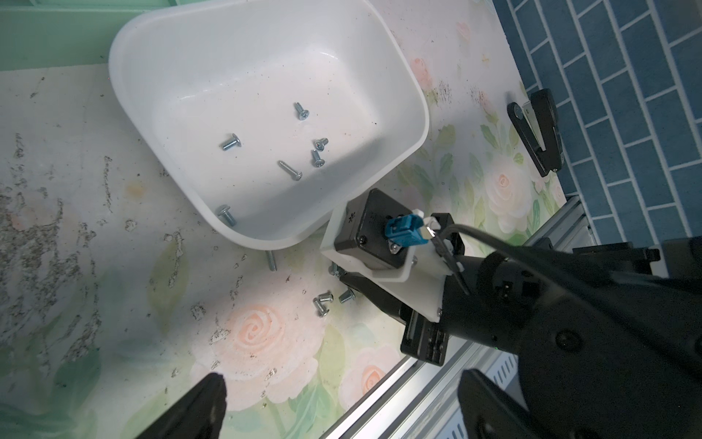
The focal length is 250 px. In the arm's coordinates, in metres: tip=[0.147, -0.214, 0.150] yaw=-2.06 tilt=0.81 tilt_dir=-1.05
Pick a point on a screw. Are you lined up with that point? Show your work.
Screw: pixel (296, 174)
Where the gripper would land if lowered vertically: (266, 323)
Error right in the picture ≈ 0.020 m
Error up in the picture ≈ 0.132 m
Picture right, in the arm's axes = (cos(yaw), sin(yaw)) = (cos(-2.06), sin(-2.06)) = (-0.470, -0.883)
Picture up, in the arm's axes = (-sin(yaw), cos(yaw)) = (0.883, -0.470)
Move = error right · picture right + error up · picture up = 0.020 · (-0.470, -0.883) + 0.132 · (0.883, -0.470) = (0.107, -0.080) m
Goal = tip + move = (0.147, -0.214) + (0.107, -0.080) = (0.254, -0.294) m
Length of the move = √(0.107² + (-0.080)²) = 0.134 m
Lined up (within 0.02 m)? 0.134 ≥ 0.02, so no
